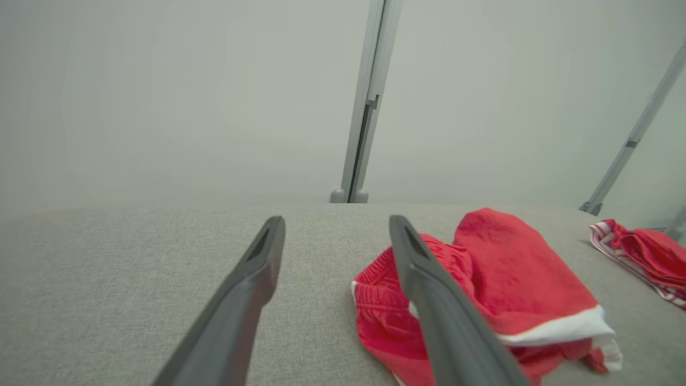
(1) By what amount is the surface at (477,217) deeper than the garment located at (498,283)? Tell me briefly.
Solution: by 1.6 inches
(2) Work out how far the surface at (209,93) is from the camera's viewpoint. Tell me briefly.
Solution: About 21.8 inches.
(3) the depth at the surface at (605,304)? Tell me briefly.
Solution: 11.0 inches or so.
